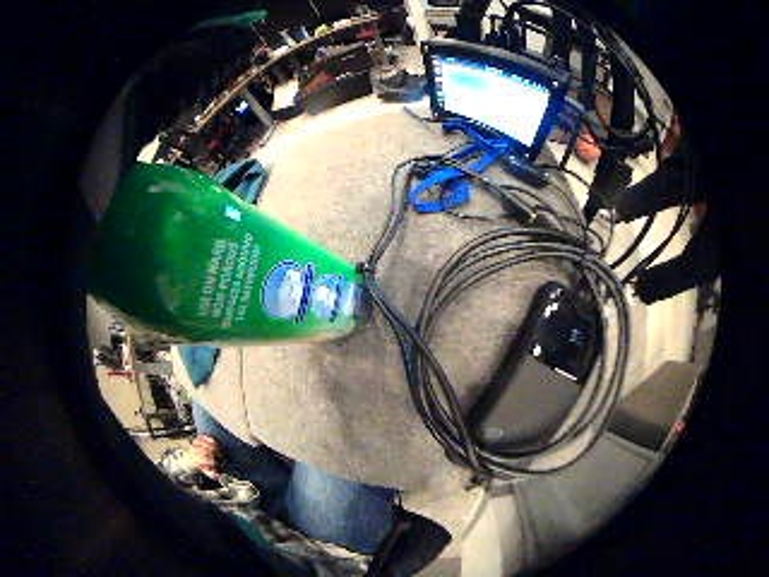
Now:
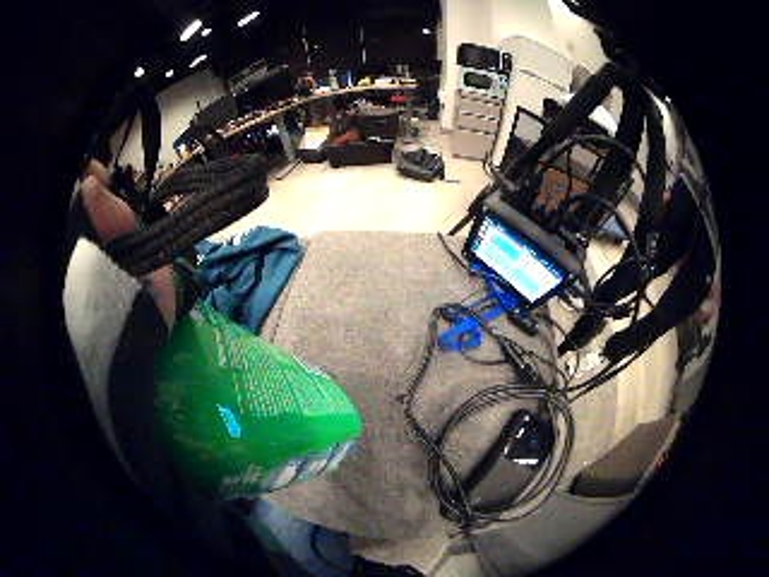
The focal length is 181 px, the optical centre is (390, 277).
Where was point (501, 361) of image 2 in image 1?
[503, 216]
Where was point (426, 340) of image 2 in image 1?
[396, 205]
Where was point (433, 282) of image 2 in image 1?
[401, 149]
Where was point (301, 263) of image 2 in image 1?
[267, 181]
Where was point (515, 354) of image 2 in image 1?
[521, 203]
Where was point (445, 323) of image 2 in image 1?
[419, 183]
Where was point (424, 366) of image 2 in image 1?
[392, 230]
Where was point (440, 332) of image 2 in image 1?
[414, 193]
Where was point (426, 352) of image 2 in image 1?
[395, 216]
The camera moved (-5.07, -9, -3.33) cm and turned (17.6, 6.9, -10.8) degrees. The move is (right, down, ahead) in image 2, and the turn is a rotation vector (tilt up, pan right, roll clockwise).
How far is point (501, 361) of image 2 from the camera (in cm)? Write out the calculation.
In image 1: (503, 216)
Lens distortion: too large to triangulate
Estimated depth ≈ 18.3 cm
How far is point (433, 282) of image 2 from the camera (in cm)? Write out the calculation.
In image 1: (401, 149)
Lens distortion: too large to triangulate
Estimated depth ≈ 25.0 cm
